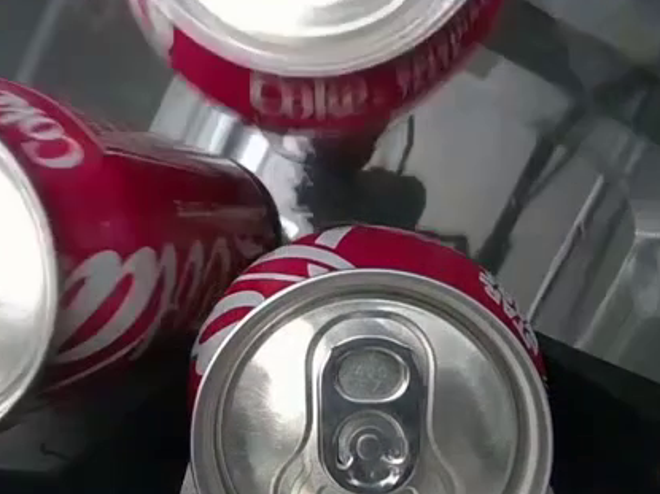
Is the upright red can at (369, 401) within a radius of 6.7 cm around the gripper fingertips? (Y/N)
Y

